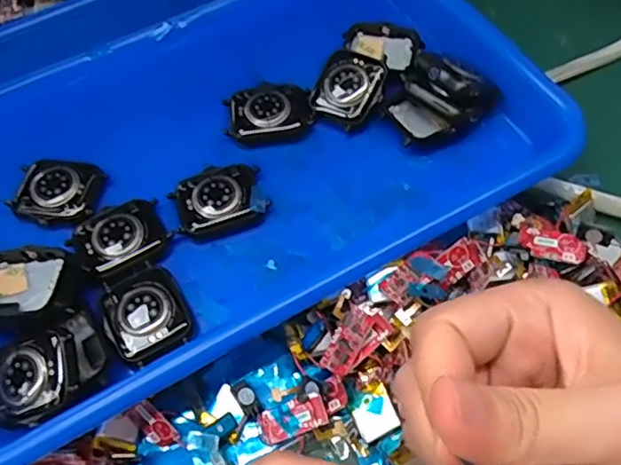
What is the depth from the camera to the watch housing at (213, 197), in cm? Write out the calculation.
Opposite edges: (178, 231), (270, 200)
Actual span across the view ≈ 5.0 cm
Span in the image = √((270 - 178)² + (231 - 200)²) = 97 px
Focal length ≈ 600 px
Depth = focal length · actual span / span in the image = 600 · 5.0 / 97 = 30.9 cm
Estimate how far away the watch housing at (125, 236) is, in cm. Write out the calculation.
Opposite edges: (66, 244), (156, 201)
Actual span across the view ≈ 4.9 cm
Span in the image = √((156 - 66)² + (244 - 201)²) = 100 px
Depth = focal length · actual span / span in the image = 600 · 4.9 / 100 = 29.4 cm
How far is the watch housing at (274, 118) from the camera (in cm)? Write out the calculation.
Opposite edges: (229, 114), (313, 114)
Actual span across the view ≈ 4.6 cm
Span in the image = 313 - 229 = 84 px
Depth = focal length · actual span / span in the image = 600 · 4.6 / 84 = 32.9 cm
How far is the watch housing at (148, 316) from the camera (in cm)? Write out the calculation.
Opposite edges: (107, 337), (183, 296)
Actual span across the view ≈ 4.0 cm
Span in the image = √((183 - 107)² + (337 - 296)²) = 86 px
Depth = focal length · actual span / span in the image = 600 · 4.0 / 86 = 27.9 cm
